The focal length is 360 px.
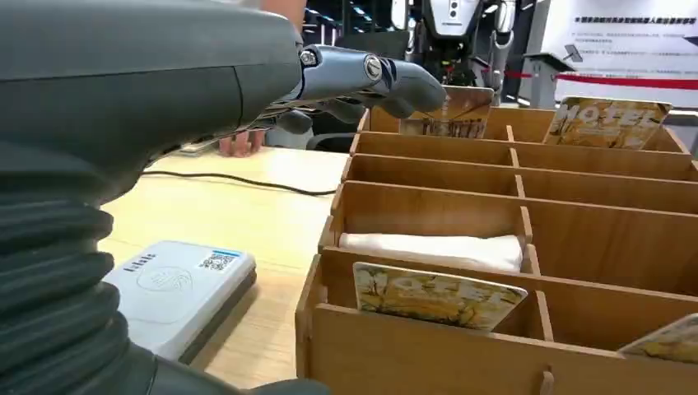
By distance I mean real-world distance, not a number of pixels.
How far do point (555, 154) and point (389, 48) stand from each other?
1.048m

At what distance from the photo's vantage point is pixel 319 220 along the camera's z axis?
0.393m

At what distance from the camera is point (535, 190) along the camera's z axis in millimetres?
193

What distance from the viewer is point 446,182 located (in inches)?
7.94

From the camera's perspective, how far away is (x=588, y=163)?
0.667 feet

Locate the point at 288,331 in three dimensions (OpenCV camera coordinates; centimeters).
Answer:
(-3.8, 8.5, 22.9)

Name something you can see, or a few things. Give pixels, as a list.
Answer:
- white folded cloth [432, 250]
- white card sensor [177, 288]

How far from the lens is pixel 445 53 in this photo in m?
1.906

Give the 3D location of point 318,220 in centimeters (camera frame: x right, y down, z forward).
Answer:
(-3.3, 2.3, 39.3)

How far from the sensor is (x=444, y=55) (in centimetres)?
191.3

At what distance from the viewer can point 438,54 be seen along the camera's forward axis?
1922mm

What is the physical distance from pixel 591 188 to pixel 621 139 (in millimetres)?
37

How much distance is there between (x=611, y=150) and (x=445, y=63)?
1.880 metres

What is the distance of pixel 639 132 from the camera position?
0.192 m
